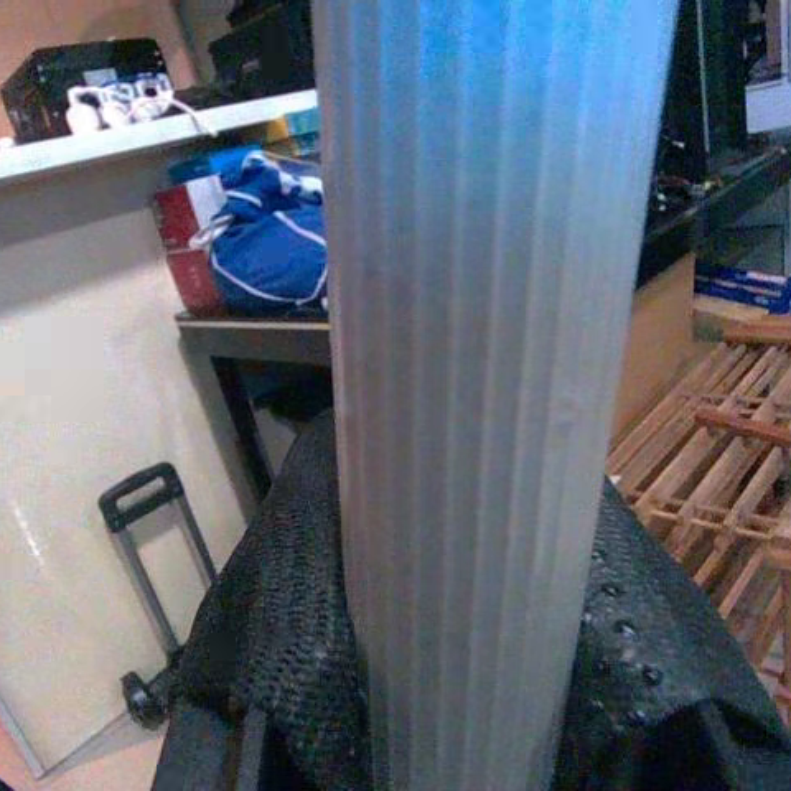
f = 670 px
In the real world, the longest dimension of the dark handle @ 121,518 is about 13.8 centimeters.
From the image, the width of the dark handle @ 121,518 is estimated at 7.4 centimeters.
